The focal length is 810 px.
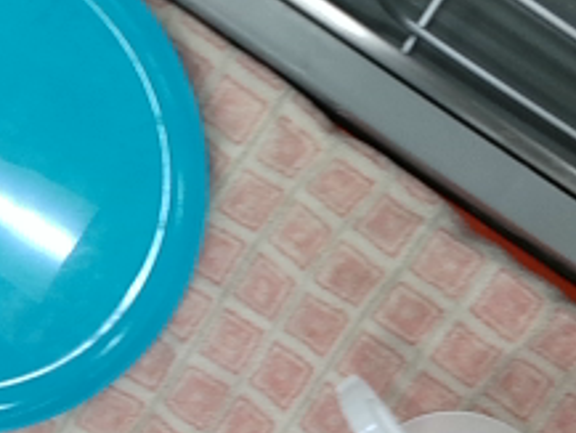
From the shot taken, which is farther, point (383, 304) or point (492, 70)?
point (492, 70)

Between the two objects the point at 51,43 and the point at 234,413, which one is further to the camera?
the point at 234,413

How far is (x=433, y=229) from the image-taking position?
0.857ft

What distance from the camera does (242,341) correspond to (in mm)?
278

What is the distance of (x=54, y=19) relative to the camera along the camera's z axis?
249 mm

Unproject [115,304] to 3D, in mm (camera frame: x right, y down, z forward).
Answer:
(-56, 29, 267)

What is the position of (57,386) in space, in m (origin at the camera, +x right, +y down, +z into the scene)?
(-0.076, 0.056, 0.271)

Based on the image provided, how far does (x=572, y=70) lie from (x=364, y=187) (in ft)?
0.358

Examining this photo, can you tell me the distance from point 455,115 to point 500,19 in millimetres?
97

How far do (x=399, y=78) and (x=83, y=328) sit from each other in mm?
130

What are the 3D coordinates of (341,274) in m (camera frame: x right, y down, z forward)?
(0.017, 0.019, 0.267)

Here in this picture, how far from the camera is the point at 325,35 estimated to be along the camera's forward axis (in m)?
0.232

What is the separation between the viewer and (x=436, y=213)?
0.264 metres

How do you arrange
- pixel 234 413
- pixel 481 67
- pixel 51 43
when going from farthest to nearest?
pixel 481 67, pixel 234 413, pixel 51 43

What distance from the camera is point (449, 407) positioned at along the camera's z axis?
0.274 metres

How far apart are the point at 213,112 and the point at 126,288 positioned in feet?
0.210

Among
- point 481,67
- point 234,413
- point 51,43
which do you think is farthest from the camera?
point 481,67

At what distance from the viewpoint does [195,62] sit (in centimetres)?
25.4

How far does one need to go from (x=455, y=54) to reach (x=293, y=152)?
0.080 metres

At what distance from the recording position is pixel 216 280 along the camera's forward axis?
0.897ft

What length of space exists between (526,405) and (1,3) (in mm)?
212

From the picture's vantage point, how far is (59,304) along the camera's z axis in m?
0.268
